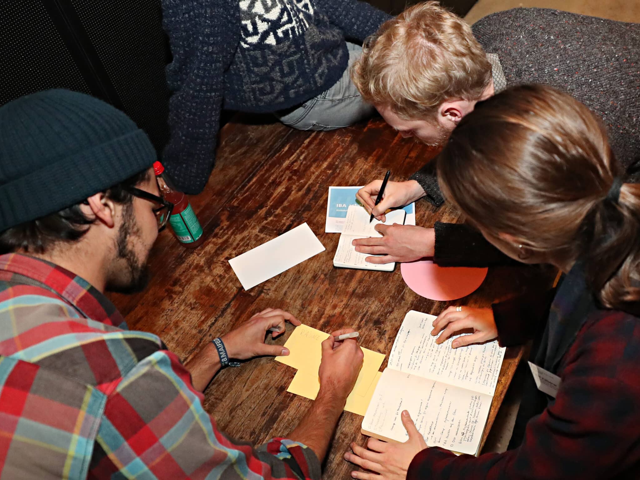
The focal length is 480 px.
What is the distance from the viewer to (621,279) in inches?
33.8

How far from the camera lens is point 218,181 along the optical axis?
193 cm

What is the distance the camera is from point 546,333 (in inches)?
45.8

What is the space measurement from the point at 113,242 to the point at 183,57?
3.49ft

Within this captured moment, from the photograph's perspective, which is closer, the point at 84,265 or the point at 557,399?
the point at 557,399

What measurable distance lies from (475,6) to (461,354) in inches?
144

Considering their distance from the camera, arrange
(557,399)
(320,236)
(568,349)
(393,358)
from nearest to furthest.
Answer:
1. (557,399)
2. (568,349)
3. (393,358)
4. (320,236)

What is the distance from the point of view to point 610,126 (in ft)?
4.42

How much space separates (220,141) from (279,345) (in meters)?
1.08

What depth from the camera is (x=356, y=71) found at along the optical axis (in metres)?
1.58

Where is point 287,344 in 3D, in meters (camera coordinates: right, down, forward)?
(-0.09, 0.30, 1.39)

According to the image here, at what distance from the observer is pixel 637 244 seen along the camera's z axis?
0.84m

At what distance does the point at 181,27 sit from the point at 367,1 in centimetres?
154

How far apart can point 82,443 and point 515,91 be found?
97cm

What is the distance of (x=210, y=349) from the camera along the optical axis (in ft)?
4.46

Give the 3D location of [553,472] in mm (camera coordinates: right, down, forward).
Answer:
(431, 431, 895)

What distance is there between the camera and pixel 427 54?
1.38m

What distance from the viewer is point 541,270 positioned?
4.54 ft

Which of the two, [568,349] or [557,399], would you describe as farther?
[568,349]

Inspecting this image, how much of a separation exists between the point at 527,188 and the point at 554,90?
0.71 ft

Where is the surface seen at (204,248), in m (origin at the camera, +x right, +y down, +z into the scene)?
(-0.40, 0.03, 1.70)

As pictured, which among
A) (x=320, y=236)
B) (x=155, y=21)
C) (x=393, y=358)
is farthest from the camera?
(x=155, y=21)
